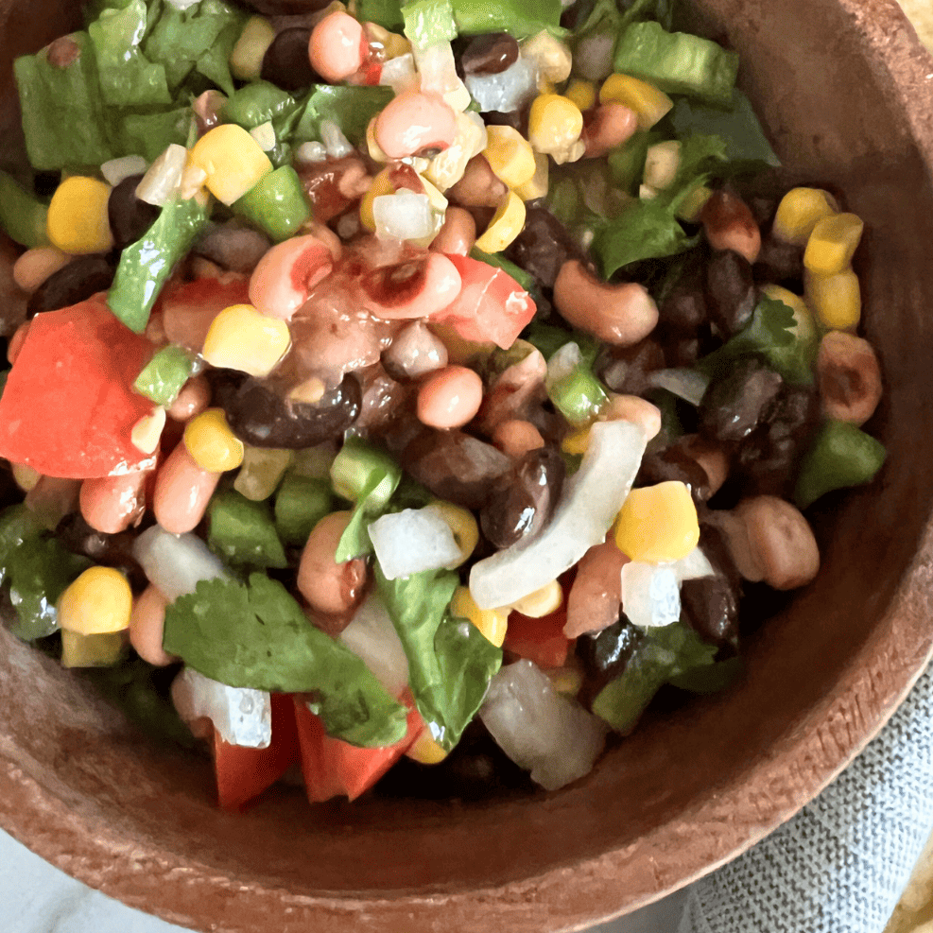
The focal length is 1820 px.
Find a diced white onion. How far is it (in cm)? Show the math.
Position in the image: (566, 520)
Opposite edges: (485, 611), (642, 432)
Size in the image = sqrt((642 - 485)**2 + (611 - 432)**2) = 238 px
Physical size ~ 2.6 cm
Depth = focal length * physical size / size in the image = 1820 * 2.6 / 238 = 19.9 cm
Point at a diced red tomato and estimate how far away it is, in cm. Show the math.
Position in the image: (343, 756)
Opposite edges: (301, 758), (414, 742)
Size in the image = sqrt((414 - 301)**2 + (758 - 742)**2) = 114 px
Physical size ~ 1.2 cm
Depth = focal length * physical size / size in the image = 1820 * 1.2 / 114 = 19.2 cm
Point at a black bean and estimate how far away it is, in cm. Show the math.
Position in the image: (283, 412)
Opposite edges: (215, 402), (354, 419)
Size in the image = sqrt((354 - 215)**2 + (419 - 402)**2) = 140 px
Physical size ~ 1.5 cm
Depth = focal length * physical size / size in the image = 1820 * 1.5 / 140 = 19.5 cm
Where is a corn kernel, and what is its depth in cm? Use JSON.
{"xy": [657, 524], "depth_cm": 19.3}
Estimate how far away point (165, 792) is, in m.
0.196
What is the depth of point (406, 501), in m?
0.200
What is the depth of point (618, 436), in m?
0.198
